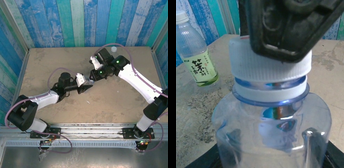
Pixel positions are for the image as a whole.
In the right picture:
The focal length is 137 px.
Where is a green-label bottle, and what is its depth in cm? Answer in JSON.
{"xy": [198, 58], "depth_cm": 31.1}
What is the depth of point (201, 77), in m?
0.341
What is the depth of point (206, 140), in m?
0.275
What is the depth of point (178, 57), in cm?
53.0
